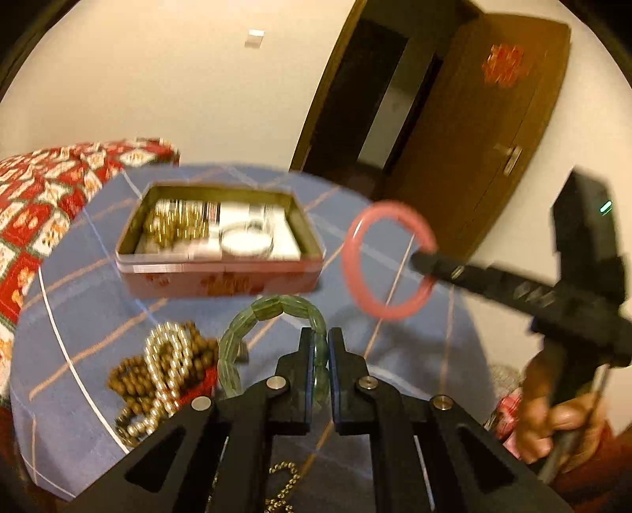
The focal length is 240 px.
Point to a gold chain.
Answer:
(283, 485)

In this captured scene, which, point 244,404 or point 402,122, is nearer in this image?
point 244,404

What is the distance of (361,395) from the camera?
0.241 ft

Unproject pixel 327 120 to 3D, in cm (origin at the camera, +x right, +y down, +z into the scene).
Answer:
(10.6, -184.5, 255.9)

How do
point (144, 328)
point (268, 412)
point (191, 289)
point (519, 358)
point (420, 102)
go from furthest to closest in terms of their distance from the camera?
point (420, 102)
point (519, 358)
point (191, 289)
point (144, 328)
point (268, 412)

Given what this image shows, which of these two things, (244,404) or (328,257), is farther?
(328,257)

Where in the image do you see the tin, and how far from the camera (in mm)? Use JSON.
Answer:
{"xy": [221, 280], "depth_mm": 202}

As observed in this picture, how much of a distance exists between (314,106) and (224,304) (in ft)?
4.571

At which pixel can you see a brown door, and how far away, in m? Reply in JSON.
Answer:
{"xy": [493, 130], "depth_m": 0.825}

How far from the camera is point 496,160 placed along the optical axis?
84.9cm

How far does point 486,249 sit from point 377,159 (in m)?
2.526

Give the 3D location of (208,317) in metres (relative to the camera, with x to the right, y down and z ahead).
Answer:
(-0.097, 0.041, 0.196)

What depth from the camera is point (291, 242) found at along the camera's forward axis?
30.8cm

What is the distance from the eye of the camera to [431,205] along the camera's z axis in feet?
4.345

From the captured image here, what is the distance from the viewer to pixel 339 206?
43.5 cm

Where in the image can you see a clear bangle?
(247, 241)

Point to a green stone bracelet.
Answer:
(269,308)

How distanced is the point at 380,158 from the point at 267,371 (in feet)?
11.440

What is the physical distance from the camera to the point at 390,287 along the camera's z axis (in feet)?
1.014

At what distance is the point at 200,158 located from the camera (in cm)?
125.5

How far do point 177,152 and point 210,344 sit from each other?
0.634 metres

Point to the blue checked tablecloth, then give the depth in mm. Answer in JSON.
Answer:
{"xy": [415, 347], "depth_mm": 238}

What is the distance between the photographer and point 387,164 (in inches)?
123.72
